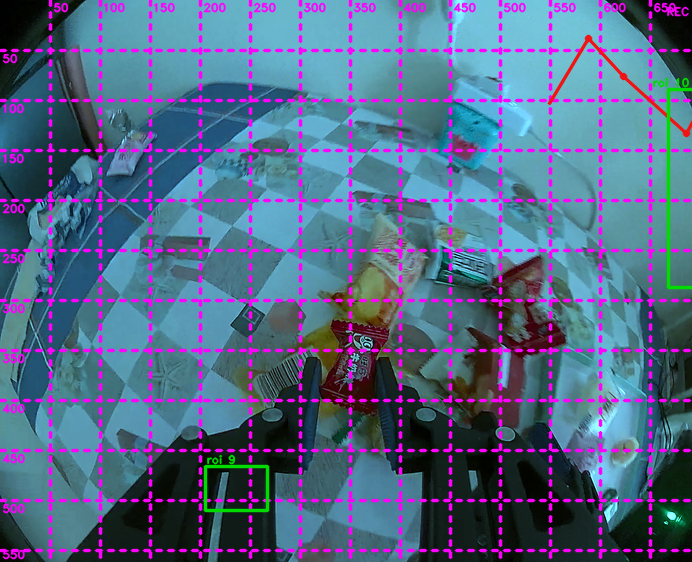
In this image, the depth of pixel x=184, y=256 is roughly 22.4 centimetres.
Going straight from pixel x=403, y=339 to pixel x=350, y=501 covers 14.2 centimetres.
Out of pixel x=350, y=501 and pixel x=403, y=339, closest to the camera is pixel x=350, y=501.
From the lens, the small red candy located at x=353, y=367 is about 11.5 centimetres away.
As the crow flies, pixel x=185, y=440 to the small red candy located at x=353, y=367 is 7.6 centimetres.
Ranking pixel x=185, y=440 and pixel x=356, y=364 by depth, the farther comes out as pixel x=356, y=364.
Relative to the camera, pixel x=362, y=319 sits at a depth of 19.4 centimetres.
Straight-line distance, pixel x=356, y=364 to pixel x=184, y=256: 20.7 centimetres.
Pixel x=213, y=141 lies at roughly 30.4 centimetres from the camera.
